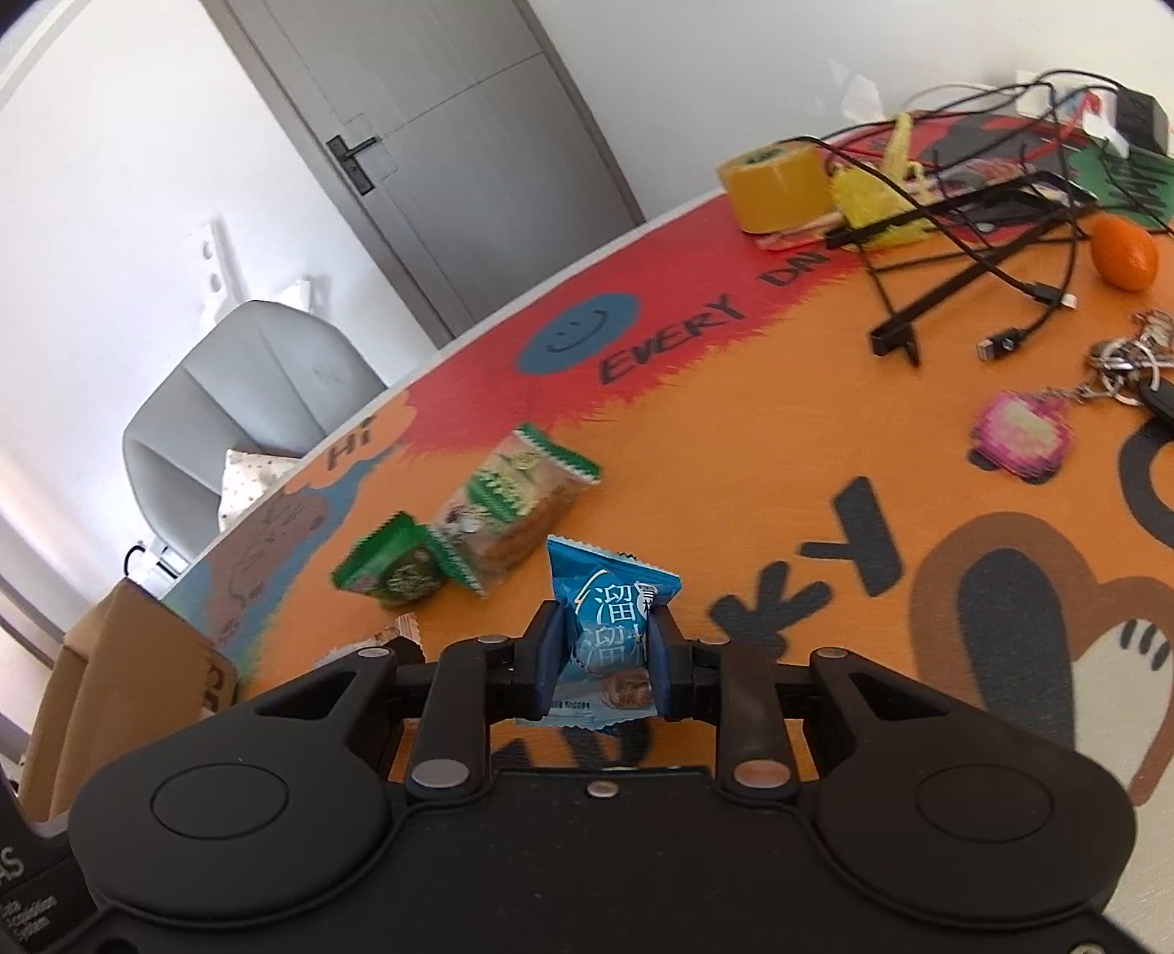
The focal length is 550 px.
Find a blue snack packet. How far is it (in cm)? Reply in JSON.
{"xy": [609, 594], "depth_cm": 13.1}
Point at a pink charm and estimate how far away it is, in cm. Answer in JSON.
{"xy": [1021, 432], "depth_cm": 16.0}
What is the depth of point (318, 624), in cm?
28.1
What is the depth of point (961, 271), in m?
0.217
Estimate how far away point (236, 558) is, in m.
0.407
